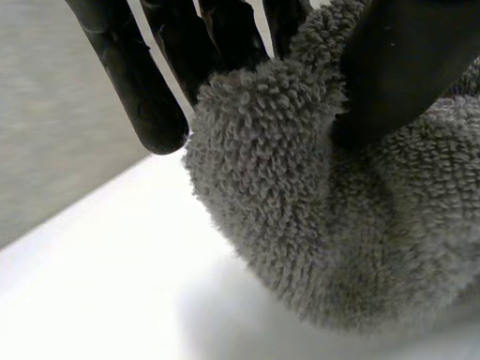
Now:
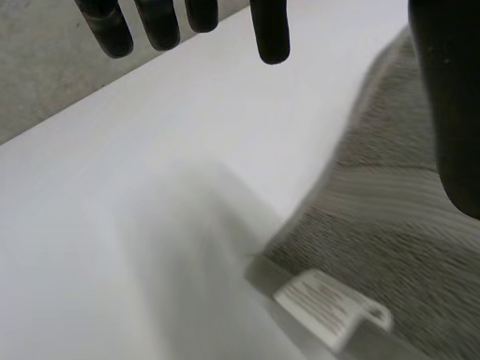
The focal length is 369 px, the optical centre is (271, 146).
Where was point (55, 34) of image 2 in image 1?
out of view
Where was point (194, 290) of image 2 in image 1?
out of view
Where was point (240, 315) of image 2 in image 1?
out of view
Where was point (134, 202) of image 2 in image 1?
out of view
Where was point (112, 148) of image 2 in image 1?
out of view
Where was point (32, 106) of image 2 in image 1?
out of view
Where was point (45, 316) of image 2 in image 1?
out of view
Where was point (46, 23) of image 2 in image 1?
out of view
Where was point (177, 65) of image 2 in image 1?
[89, 213]
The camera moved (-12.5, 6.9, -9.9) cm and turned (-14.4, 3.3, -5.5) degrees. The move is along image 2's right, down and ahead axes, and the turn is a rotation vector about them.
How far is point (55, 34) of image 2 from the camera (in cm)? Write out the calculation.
In image 1: out of view, so can't triangulate
Depth: about 54.3 cm
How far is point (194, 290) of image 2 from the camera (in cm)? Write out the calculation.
In image 1: out of view, so can't triangulate
Depth: about 24.2 cm
